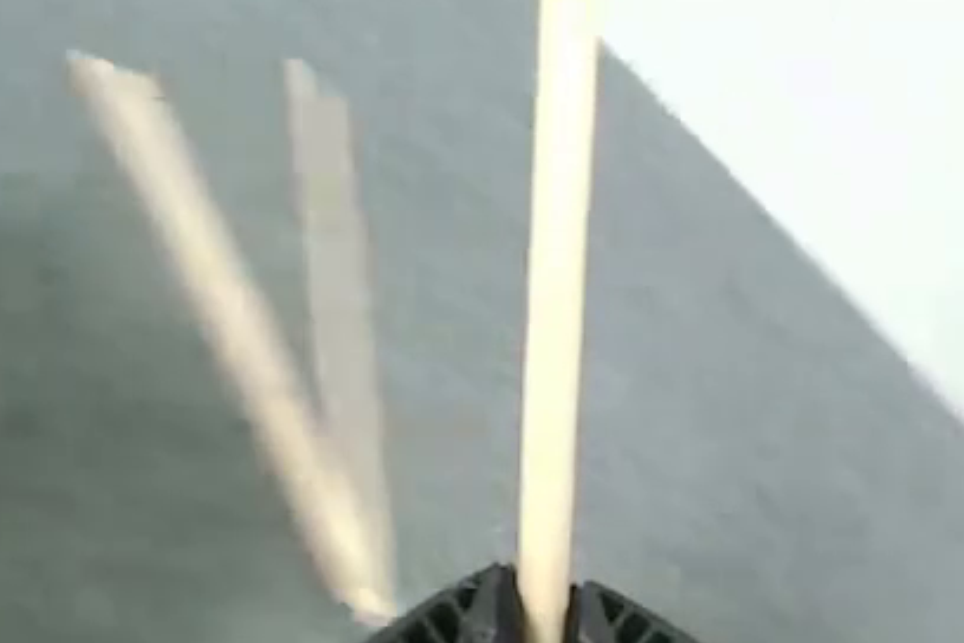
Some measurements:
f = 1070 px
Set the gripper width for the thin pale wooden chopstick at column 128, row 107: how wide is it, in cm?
Around 2.2cm across.
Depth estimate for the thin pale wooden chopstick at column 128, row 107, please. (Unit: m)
That's 0.373m.
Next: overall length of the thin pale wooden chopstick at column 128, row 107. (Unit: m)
I'd put the thin pale wooden chopstick at column 128, row 107 at 0.202m.
